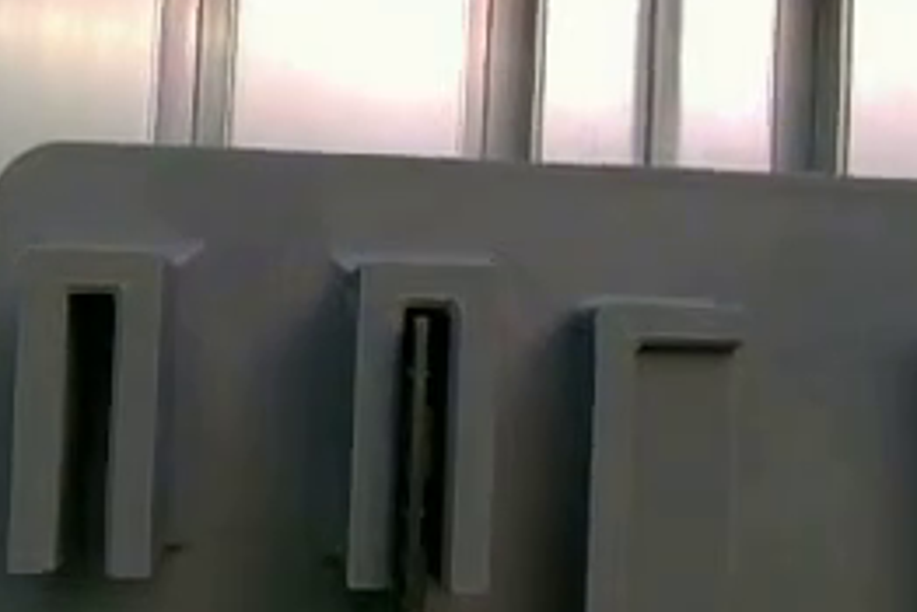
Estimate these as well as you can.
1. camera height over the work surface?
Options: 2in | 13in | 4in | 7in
7in
